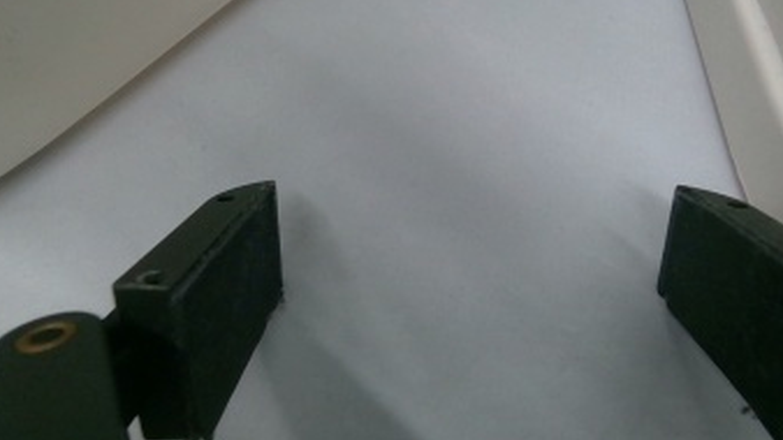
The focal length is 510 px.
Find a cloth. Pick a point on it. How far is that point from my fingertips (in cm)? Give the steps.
Where the fingertips would meet: at (460, 202), depth ≈ 11.2 cm
Cloth: at (476, 128), depth ≈ 12.3 cm
Forward = object depth - fingertip depth = 12.3 - 11.2 = 1.1 cm
Right of the fingertips ≈ 0.5 cm
Down from the fingertips ≈ -1.7 cm
Total distance = sqrt(forward^2 + right^2 + down^2) = sqrt(1.1^2 + 0.5^2 + (-1.7)^2) = 2.1 cm
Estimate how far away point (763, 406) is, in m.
0.07
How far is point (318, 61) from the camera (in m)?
0.13
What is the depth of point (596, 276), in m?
0.11
